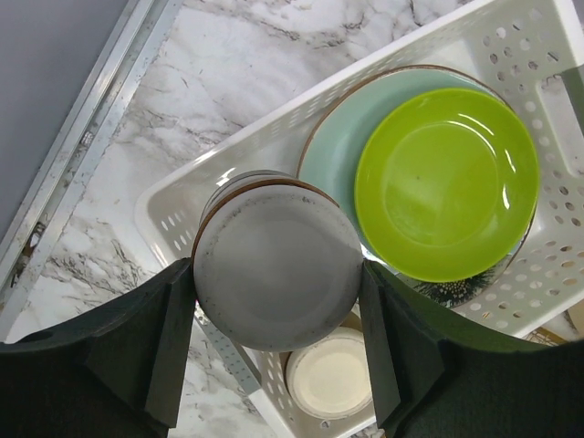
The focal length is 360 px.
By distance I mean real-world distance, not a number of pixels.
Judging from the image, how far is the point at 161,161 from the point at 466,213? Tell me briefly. It comes to 25.0 cm.
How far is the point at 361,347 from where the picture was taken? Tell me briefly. It's 22.9 cm away.
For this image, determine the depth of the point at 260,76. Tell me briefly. The point at 260,76 sits about 28.0 cm away.
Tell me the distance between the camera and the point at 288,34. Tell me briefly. It's roughly 27.8 cm from the lens.
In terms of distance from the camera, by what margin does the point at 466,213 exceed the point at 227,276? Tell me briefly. That's about 16.4 cm.
